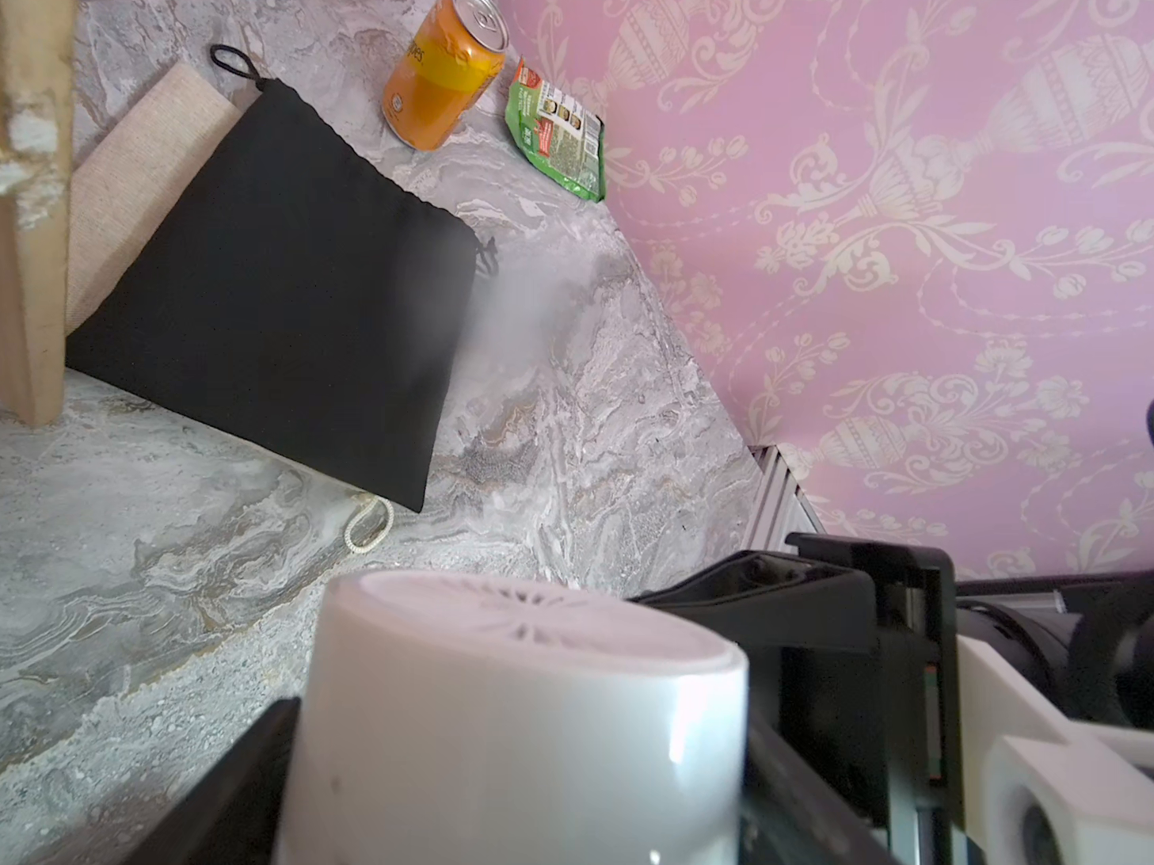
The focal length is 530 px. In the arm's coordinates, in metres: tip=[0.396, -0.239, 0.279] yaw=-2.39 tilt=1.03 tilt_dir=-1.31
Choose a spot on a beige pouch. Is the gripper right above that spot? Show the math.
Beige pouch: pixel (134, 176)
Going straight down, the gripper lands at: (506, 719)
Offset right in the image ≈ -0.091 m
Offset up in the image ≈ 0.264 m
Image right, in the arm's axes = (cos(yaw), sin(yaw)) = (cos(-2.39), sin(-2.39)) = (-0.731, -0.683)
Image up, in the arm's axes = (-sin(yaw), cos(yaw)) = (0.683, -0.731)
Move = offset right × image right + offset up × image up = -0.091 × (-0.731, -0.683) + 0.264 × (0.683, -0.731) = (0.247, -0.131) m
Goal = tip + move = (0.396, -0.239) + (0.247, -0.131) = (0.643, -0.370) m
Length of the move = √(0.247² + (-0.131)²) = 0.280 m
Lined up (within 0.02 m)? 0.280 ≥ 0.02, so no
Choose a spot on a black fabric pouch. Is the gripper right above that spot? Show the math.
Black fabric pouch: pixel (282, 318)
Going straight down, the gripper lands at: (506, 719)
Offset right in the image ≈ 0.005 m (as if seen from straight overhead; perspective puts the point's pixel left of the landing spot)
Offset up in the image ≈ 0.200 m
Image right, in the arm's axes = (cos(yaw), sin(yaw)) = (cos(-2.39), sin(-2.39)) = (-0.731, -0.683)
Image up, in the arm's axes = (-sin(yaw), cos(yaw)) = (0.683, -0.731)
Move = offset right × image right + offset up × image up = 0.005 × (-0.731, -0.683) + 0.200 × (0.683, -0.731) = (0.133, -0.150) m
Goal = tip + move = (0.396, -0.239) + (0.133, -0.150) = (0.529, -0.389) m
Length of the move = √(0.133² + (-0.150)²) = 0.200 m
Lined up (within 0.02 m)? 0.200 ≥ 0.02, so no
